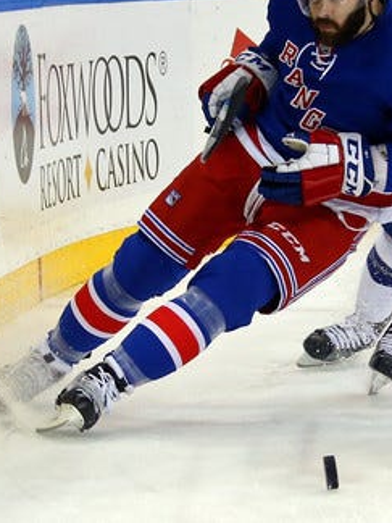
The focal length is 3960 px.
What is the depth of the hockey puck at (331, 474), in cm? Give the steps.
Opposite edges: (328, 454), (333, 490)
Actual span ≈ 5.8 cm
Span in pixels = √((333 − 328)² + (490 − 454)²) = 36 px
Distance from the camera = focal length × actual span / span in pixels = 3960 × 5.8 / 36 = 638.0 cm
